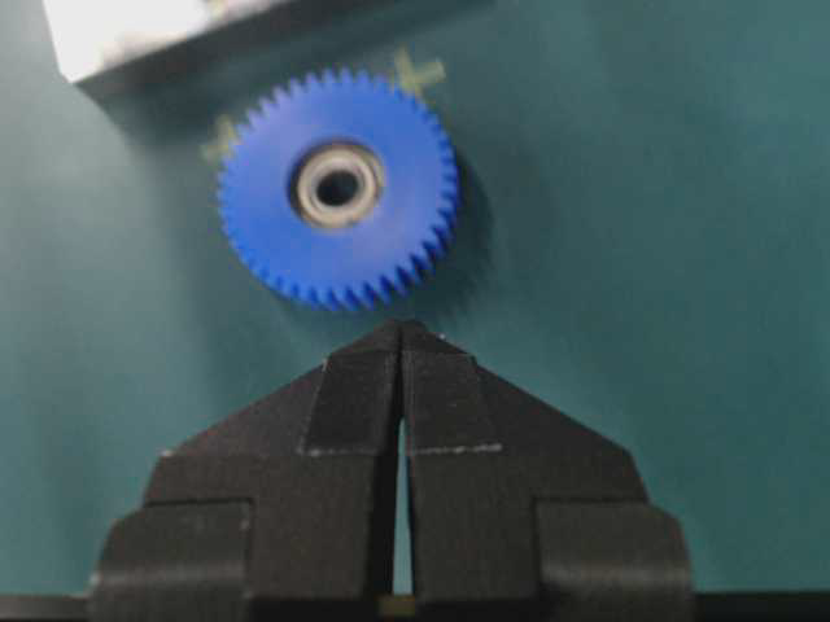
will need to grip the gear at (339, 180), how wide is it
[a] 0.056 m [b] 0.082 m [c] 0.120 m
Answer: [b]
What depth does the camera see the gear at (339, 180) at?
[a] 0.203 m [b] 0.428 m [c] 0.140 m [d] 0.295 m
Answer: [d]
